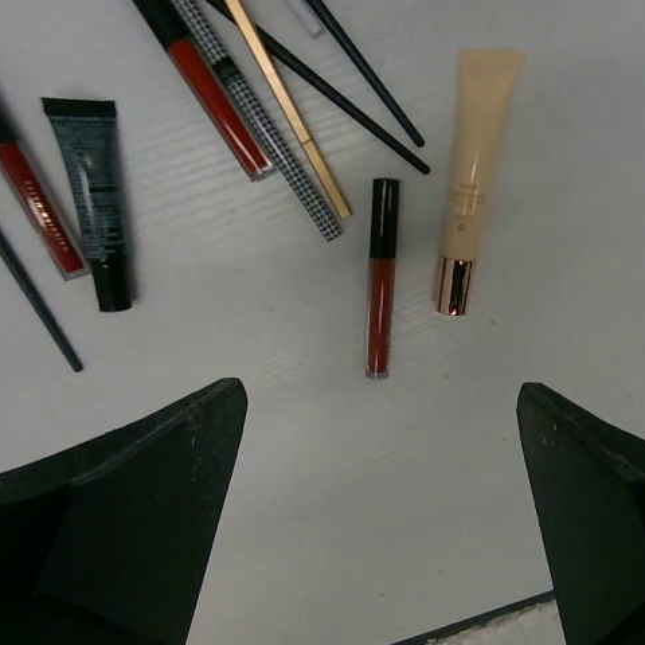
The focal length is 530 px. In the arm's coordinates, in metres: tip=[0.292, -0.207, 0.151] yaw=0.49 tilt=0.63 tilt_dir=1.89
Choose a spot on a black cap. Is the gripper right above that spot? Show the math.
Black cap: at (384, 219)
Going straight down, the gripper lands at: (360, 298)
Gap right in the picture ≈ 0.011 m
Gap up in the picture ≈ 0.040 m
Picture right, in the arm's axes = (cos(yaw), sin(yaw)) = (cos(0.49), sin(0.49)) = (0.882, 0.471)
Picture up, in the arm's axes = (-sin(yaw), cos(yaw)) = (-0.471, 0.882)
Move = gap right · picture right + gap up · picture up = 0.011 · (0.882, 0.471) + 0.040 · (-0.471, 0.882) = (-0.009, 0.040) m
Target = tip + move = (0.292, -0.207) + (-0.009, 0.040) = (0.283, -0.167) m
Distance to move = √((-0.009)² + 0.040²) = 0.041 m
Lined up (within 0.02 m)? 0.041 ≥ 0.02, so no
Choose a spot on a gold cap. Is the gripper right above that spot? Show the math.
Gold cap: at (454, 288)
Going straight down, the gripper lands at: (360, 298)
Gap right in the picture ≈ 0.047 m
Gap up in the picture ≈ 0.007 m
Picture right, in the arm's axes = (cos(yaw), sin(yaw)) = (cos(0.49), sin(0.49)) = (0.882, 0.471)
Picture up, in the arm's axes = (-sin(yaw), cos(yaw)) = (-0.471, 0.882)
Move = gap right · picture right + gap up · picture up = 0.047 · (0.882, 0.471) + 0.007 · (-0.471, 0.882) = (0.038, 0.028) m
Target = tip + move = (0.292, -0.207) + (0.038, 0.028) = (0.330, -0.179) m
Distance to move = √(0.038² + 0.028²) = 0.047 m
Lined up (within 0.02 m)? 0.047 ≥ 0.02, so no
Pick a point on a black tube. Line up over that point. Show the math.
Black tube: at (94, 195)
Going straight down, the gripper lands at: (360, 298)
Gap right in the picture ≈ -0.122 m
Gap up in the picture ≈ 0.052 m
Picture right, in the arm's axes = (cos(yaw), sin(yaw)) = (cos(0.49), sin(0.49)) = (0.882, 0.471)
Picture up, in the arm's axes = (-sin(yaw), cos(yaw)) = (-0.471, 0.882)
Move = gap right · picture right + gap up · picture up = -0.122 · (0.882, 0.471) + 0.052 · (-0.471, 0.882) = (-0.132, -0.012) m
Target = tip + move = (0.292, -0.207) + (-0.132, -0.012) = (0.160, -0.219) m
Distance to move = √((-0.132)² + (-0.012)²) = 0.133 m
Lined up before moving (within 0.02 m)? 0.133 ≥ 0.02, so no
